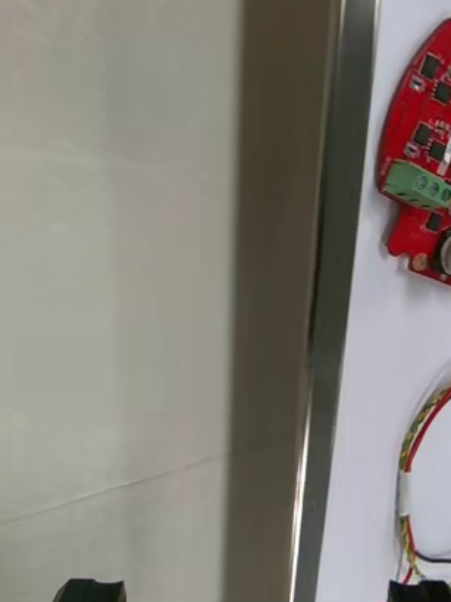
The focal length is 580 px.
Is it the point at (254,215) or the point at (138,598) that's farther from the camera?
A. the point at (138,598) B. the point at (254,215)
Answer: A. the point at (138,598)
In this picture, how far from the camera is the point at (56,551)?
A. 36.2 cm B. 17.0 cm
Answer: B. 17.0 cm
Report the depth value at the point at (179,298).
A. 16.2 cm B. 28.3 cm C. 9.3 cm
Answer: A. 16.2 cm
For the point at (163,34) and the point at (343,442), whose distance to the camera is larger?
A. the point at (343,442) B. the point at (163,34)
Answer: A. the point at (343,442)
How much distance lies between the point at (56,551) and the point at (163,34), point to point?
A. 21.4 cm B. 14.4 cm
Answer: B. 14.4 cm
Is the camera more than 30 cm away from the point at (28,379)?
A. No B. Yes
Answer: A. No
